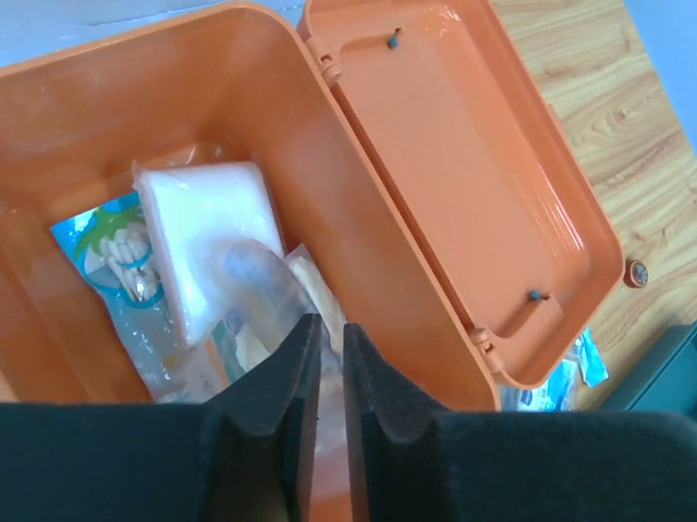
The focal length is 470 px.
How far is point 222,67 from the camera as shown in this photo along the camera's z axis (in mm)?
223

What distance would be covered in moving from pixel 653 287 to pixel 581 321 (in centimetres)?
24.1

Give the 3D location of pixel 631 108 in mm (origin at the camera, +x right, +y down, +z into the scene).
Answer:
(286, -155, 483)

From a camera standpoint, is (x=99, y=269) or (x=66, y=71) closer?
(x=66, y=71)

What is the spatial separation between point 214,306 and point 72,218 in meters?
0.093

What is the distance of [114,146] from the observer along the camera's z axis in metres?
0.243

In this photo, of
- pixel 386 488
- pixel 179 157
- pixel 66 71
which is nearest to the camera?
pixel 386 488

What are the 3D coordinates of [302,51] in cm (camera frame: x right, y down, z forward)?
(-1.9, -8.7, 19.6)

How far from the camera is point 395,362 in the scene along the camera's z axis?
0.262 metres

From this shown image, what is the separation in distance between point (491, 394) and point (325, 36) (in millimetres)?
183

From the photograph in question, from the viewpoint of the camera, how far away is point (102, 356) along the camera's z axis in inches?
9.86

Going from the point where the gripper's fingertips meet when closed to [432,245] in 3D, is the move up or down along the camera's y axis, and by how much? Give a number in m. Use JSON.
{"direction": "up", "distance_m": 0.027}

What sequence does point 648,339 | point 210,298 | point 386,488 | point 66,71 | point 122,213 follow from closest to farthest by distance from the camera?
point 386,488 < point 66,71 < point 210,298 < point 122,213 < point 648,339

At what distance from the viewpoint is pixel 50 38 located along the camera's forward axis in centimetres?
27.5

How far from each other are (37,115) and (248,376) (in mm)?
158

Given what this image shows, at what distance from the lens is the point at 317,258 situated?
277 millimetres

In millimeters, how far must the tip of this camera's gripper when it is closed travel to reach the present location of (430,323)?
83

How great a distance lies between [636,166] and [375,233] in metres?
0.378

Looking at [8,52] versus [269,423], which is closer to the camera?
[269,423]

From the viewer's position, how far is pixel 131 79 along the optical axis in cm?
19.4

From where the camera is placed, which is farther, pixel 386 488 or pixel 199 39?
pixel 199 39

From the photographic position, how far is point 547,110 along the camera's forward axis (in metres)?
0.305

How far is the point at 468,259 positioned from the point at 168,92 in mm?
174

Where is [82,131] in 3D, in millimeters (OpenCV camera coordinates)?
(-122, -60, 211)

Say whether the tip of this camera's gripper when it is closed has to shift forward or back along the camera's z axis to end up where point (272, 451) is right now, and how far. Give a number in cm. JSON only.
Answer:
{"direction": "back", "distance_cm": 9.6}

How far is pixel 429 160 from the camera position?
0.261 metres

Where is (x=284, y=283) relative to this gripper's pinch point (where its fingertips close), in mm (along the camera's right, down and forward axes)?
(-27, -8, 97)
